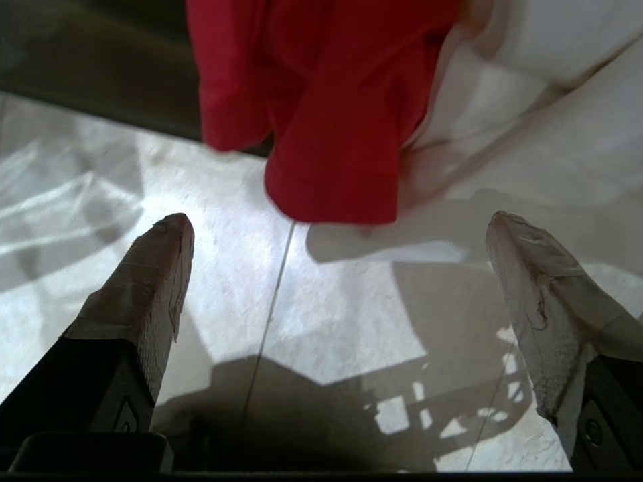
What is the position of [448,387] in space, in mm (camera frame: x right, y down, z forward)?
(174, 202, 601)

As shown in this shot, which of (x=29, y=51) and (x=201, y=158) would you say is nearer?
(x=29, y=51)

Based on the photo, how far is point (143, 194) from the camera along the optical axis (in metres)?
0.495

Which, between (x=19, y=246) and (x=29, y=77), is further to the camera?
(x=19, y=246)

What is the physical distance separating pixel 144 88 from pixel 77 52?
0.083 feet

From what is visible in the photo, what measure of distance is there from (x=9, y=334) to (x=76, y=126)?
10.36 inches

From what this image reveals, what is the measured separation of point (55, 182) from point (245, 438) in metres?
0.397

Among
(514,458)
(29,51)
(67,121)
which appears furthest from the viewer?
(514,458)

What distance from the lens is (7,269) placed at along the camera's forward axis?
0.489m

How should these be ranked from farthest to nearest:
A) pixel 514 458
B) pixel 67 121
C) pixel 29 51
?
pixel 514 458 → pixel 67 121 → pixel 29 51

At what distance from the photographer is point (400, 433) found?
604mm

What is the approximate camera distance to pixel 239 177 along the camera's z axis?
0.508 m

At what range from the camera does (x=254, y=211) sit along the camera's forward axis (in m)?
0.518

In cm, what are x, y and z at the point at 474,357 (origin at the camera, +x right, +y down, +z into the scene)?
(20.8, 15.9, 59.7)

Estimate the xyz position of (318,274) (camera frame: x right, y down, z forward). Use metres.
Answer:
(-0.005, 0.042, 0.543)

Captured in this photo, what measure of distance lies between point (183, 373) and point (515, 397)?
1.509ft

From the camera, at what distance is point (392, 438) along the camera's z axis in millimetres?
604

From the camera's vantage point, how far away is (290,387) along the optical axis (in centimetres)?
56.7

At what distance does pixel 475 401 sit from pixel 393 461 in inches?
5.62

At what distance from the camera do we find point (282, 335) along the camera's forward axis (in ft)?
1.812

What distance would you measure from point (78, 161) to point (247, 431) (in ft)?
1.304

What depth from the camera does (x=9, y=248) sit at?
0.484 m

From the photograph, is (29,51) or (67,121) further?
(67,121)
